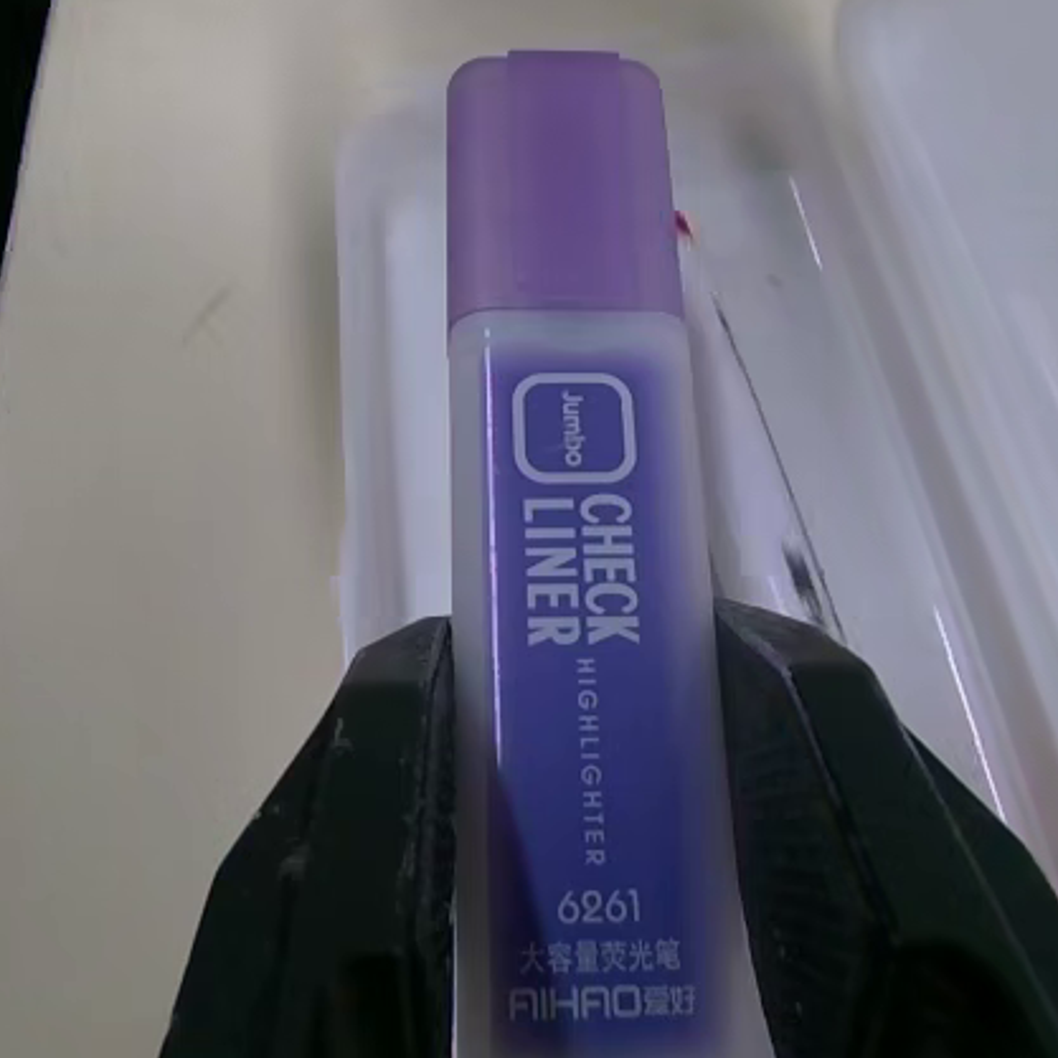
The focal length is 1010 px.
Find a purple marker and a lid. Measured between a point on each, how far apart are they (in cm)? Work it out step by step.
Purple marker: at (594, 866), depth ≈ 8.3 cm
Lid: at (556, 135), depth ≈ 10.7 cm
Difference across the image ≈ 7.0 cm
Depth difference = 10.7 - 8.3 = 2.4 cm
Straight-line distance = √(difference across the image² + depth difference²) = √(7.0² + 2.4²) = 7.4 cm
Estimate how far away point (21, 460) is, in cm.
18.1
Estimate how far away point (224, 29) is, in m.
0.233
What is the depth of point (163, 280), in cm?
19.8
